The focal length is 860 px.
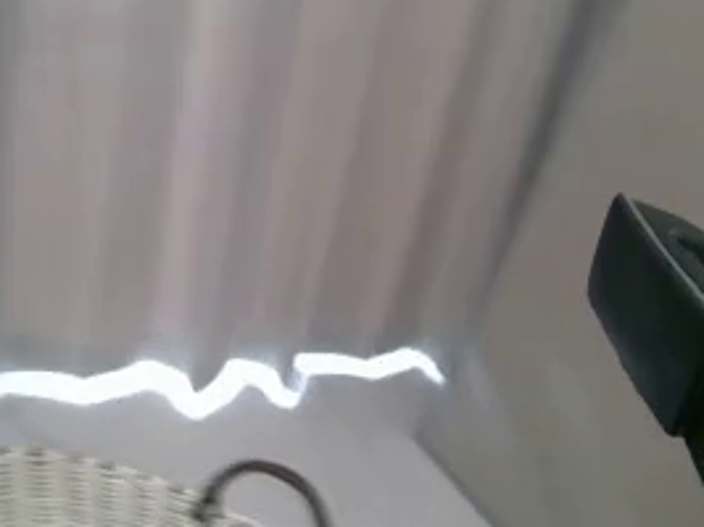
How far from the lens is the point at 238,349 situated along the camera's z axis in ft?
5.90

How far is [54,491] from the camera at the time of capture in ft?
2.80

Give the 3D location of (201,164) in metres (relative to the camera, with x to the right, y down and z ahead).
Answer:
(-0.272, -0.181, 1.517)

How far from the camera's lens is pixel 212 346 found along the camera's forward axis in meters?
1.76

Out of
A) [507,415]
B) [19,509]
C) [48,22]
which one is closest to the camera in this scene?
[19,509]

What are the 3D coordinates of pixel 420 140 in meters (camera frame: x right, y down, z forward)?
(0.132, -0.246, 1.718)

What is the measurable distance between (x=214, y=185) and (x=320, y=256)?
30.7cm

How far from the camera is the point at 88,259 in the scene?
1.51 meters

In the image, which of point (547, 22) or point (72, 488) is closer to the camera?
point (72, 488)

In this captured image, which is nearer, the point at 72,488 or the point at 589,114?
the point at 72,488

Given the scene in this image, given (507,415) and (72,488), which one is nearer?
(72,488)

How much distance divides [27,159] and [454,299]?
33.74 inches

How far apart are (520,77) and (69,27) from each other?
0.91 m

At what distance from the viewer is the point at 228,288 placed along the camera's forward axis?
1699 mm

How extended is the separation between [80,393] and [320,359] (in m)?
0.55

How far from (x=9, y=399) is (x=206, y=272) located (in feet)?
1.47

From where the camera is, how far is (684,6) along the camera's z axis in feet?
4.30

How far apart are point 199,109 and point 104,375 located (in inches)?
23.20

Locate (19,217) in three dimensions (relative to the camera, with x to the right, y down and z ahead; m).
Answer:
(-0.571, -0.081, 1.401)

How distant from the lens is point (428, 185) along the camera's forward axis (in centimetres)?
179.2

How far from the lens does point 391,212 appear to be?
1.78 metres

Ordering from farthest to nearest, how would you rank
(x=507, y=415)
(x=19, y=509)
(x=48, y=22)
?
(x=507, y=415) → (x=48, y=22) → (x=19, y=509)

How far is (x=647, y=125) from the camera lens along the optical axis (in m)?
1.36
